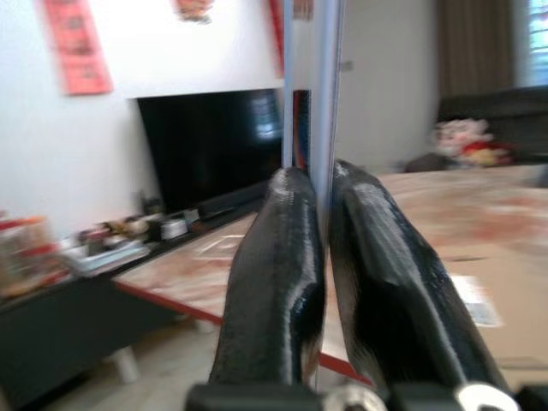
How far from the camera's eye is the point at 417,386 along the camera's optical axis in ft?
0.191

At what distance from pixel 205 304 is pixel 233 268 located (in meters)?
0.431

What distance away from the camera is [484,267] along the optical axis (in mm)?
387

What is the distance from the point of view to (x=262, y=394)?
0.178ft

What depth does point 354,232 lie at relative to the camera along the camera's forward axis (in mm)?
68

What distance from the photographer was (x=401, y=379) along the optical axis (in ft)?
0.229

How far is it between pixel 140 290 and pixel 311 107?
22.53 inches

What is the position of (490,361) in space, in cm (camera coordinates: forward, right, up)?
(6.1, 3.9, -2.9)

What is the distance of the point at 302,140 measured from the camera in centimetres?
9.0

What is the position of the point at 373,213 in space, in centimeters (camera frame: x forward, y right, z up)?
(6.8, 2.0, -0.2)

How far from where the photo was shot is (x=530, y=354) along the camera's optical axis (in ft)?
0.817

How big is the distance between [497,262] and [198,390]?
0.435m

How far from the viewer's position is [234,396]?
0.177ft

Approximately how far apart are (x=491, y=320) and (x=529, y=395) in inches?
11.52

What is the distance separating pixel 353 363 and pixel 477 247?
1.419 feet

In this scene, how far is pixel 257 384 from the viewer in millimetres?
57

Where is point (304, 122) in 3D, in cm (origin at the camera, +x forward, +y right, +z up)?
(8.9, 0.9, 2.0)
